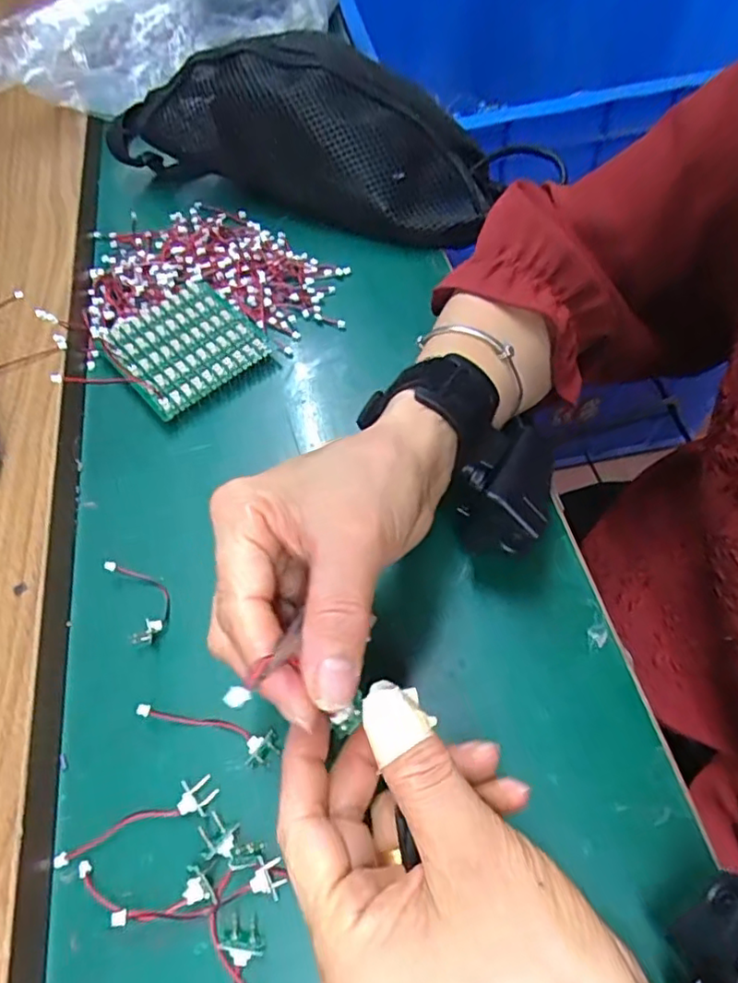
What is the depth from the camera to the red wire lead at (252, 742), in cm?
26.3
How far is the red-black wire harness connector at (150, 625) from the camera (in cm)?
29.8
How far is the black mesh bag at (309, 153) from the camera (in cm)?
44.2
